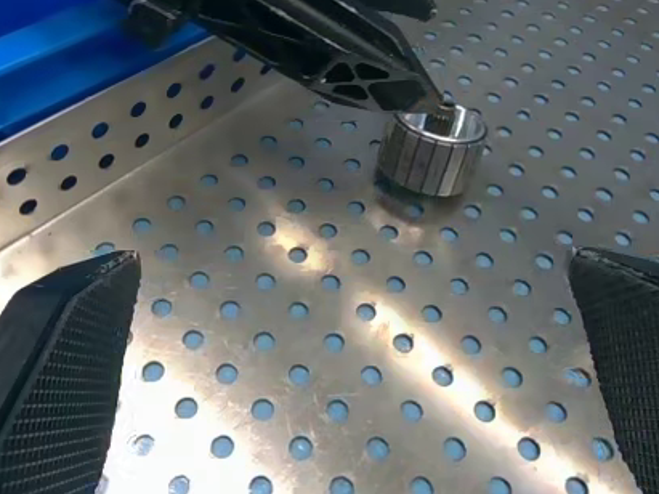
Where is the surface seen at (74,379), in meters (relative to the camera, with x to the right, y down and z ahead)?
(-0.030, 0.016, 0.074)

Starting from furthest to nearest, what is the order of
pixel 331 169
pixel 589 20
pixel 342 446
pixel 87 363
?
pixel 589 20
pixel 331 169
pixel 342 446
pixel 87 363

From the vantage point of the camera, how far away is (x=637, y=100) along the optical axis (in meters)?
0.299

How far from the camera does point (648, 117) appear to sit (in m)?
0.293

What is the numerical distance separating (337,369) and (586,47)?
219 millimetres

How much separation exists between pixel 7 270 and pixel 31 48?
0.244 ft

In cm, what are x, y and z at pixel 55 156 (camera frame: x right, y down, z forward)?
(-8.9, -2.9, 19.8)

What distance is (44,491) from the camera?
0.067 meters

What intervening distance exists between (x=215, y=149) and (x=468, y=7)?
16.6 centimetres

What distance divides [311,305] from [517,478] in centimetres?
7.9

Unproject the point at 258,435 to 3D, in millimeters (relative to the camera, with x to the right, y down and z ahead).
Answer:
(-21, 54, 185)

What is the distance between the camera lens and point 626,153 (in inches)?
10.96

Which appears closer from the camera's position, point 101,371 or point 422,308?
point 101,371

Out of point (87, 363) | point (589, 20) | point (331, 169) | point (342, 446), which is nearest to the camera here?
point (87, 363)

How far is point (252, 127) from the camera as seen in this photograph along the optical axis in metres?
0.255

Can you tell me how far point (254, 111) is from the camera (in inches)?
10.24

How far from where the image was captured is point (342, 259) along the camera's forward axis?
0.739ft

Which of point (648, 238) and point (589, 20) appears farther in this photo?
point (589, 20)

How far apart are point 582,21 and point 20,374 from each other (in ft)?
1.109

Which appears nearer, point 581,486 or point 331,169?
point 581,486

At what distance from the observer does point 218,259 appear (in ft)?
0.714

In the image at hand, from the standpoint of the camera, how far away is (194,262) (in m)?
0.215

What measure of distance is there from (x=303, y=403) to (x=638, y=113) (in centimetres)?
20.9
